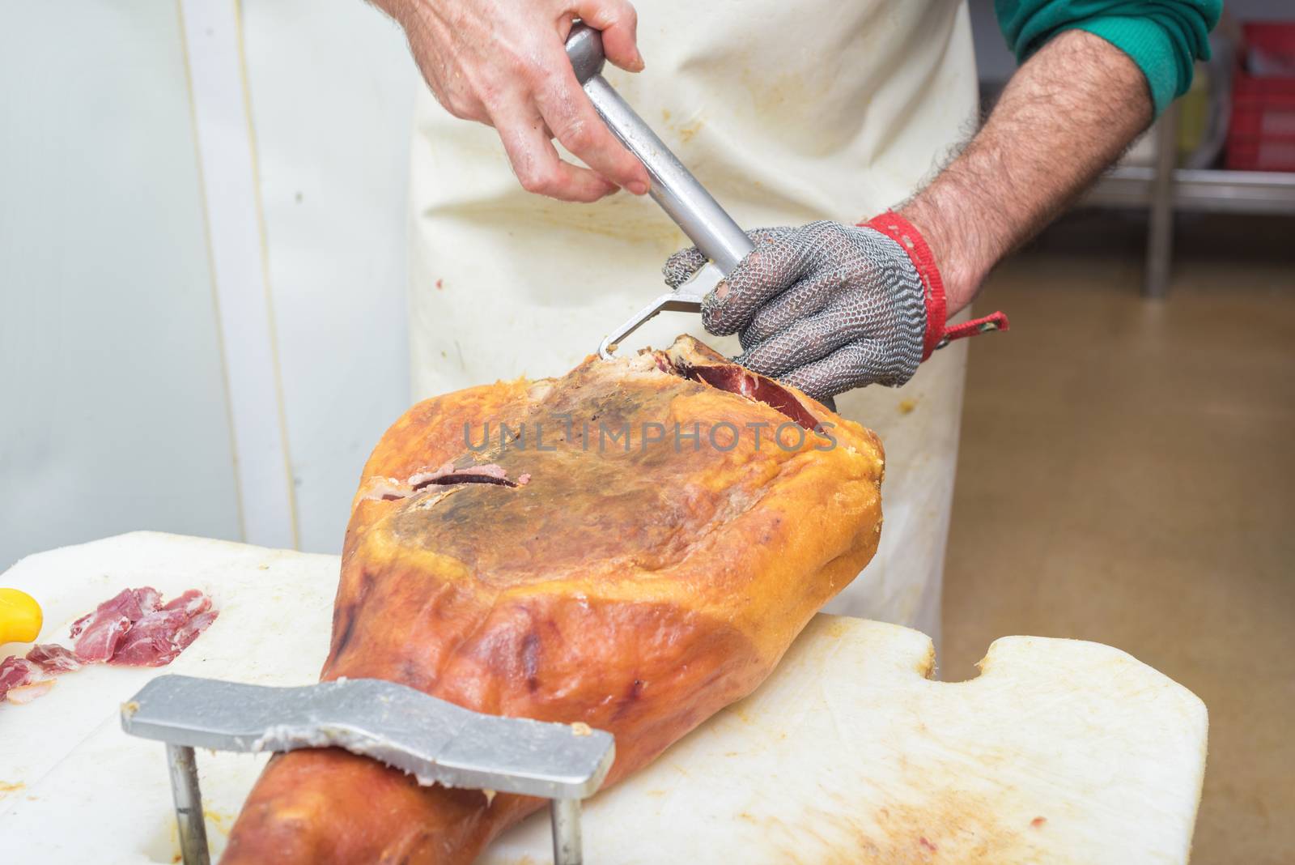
> Estimate the distance between the camera and the red glove cuff. [centimeters]
99.5
> Depth estimate for the chainmail glove, please. [centimeters]
95.4
> In this image, is the stainless steel tool at <662, 190> narrower than 6 cm? (yes/no)
yes
> Can the hand, opened 5 cm, get around the chainmail glove? (yes/no)
no
